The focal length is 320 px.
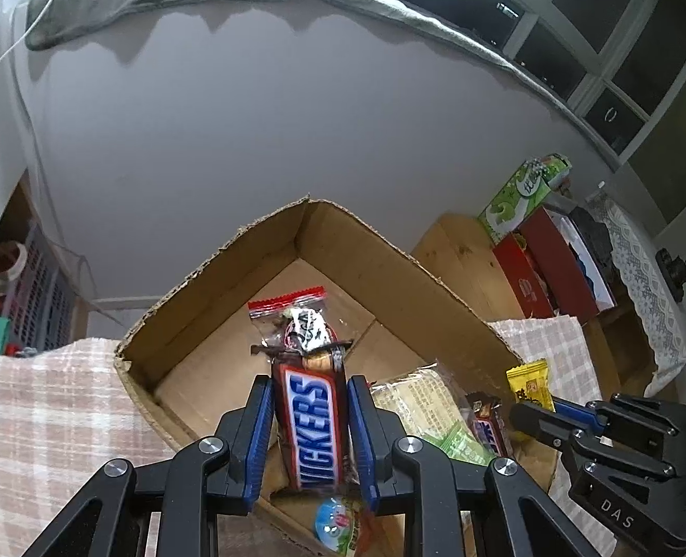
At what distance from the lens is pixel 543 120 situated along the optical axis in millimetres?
590

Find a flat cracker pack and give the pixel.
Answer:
[420, 403]

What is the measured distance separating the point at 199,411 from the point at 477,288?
697 millimetres

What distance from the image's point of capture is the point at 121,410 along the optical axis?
0.149 m

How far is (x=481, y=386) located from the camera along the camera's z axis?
0.748 ft

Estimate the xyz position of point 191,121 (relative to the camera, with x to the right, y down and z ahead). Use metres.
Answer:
(-0.240, -0.264, 0.436)

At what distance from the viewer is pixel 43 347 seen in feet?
1.495

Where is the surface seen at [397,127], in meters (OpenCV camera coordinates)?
(0.109, -0.290, 0.563)

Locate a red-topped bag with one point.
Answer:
[295, 321]

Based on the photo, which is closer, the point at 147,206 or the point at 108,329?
the point at 147,206

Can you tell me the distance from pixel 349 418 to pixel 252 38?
48.7 centimetres

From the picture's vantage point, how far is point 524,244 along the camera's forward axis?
74.7 cm

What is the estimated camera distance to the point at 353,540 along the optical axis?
133 millimetres

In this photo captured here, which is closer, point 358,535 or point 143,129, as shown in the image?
point 358,535

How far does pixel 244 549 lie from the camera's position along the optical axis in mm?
130

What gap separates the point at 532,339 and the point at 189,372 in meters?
0.344

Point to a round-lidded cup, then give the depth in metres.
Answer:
(337,520), 0.139 metres

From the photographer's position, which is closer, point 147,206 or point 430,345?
point 430,345

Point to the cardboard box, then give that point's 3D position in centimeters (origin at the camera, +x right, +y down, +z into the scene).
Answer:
[212,280], at (-7.3, 0.0, 16.8)

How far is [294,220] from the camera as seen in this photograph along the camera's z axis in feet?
0.713

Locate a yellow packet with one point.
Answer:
[531, 381]

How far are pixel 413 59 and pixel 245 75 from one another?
0.275 meters
